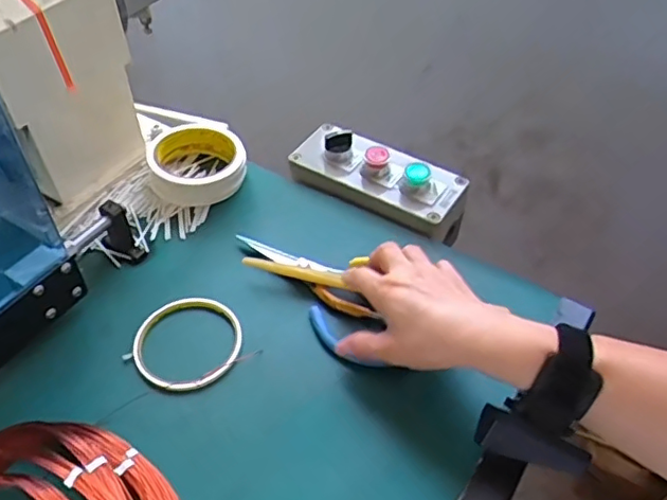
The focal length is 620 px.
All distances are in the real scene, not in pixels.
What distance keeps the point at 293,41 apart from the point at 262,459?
4.147 feet

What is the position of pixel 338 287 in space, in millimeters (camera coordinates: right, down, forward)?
(4, 32, 530)

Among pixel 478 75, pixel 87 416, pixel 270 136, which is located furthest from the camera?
pixel 270 136

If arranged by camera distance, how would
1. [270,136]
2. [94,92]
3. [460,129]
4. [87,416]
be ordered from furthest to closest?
1. [270,136]
2. [460,129]
3. [94,92]
4. [87,416]

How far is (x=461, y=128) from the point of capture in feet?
4.231

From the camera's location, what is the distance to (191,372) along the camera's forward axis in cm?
48.4

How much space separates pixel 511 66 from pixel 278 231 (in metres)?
0.658

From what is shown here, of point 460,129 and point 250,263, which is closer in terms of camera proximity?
point 250,263

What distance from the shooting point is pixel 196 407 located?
0.470 m

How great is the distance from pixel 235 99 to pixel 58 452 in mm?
1426

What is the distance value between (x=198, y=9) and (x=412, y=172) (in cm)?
122.1

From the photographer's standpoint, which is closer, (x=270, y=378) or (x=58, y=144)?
(x=270, y=378)

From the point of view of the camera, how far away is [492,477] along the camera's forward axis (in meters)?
0.426

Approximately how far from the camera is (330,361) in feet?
1.619

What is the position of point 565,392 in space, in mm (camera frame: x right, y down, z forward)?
(144, 88, 386)

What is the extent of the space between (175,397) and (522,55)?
81.4cm

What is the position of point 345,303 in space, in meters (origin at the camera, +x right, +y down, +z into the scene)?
(0.010, 0.045, 0.529)

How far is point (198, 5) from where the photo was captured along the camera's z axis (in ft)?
5.295

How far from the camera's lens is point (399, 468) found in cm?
45.0

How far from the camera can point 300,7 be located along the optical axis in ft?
4.750

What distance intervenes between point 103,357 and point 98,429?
66mm

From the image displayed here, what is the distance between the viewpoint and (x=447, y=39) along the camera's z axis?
117.5 centimetres

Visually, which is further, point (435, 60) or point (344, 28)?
point (344, 28)
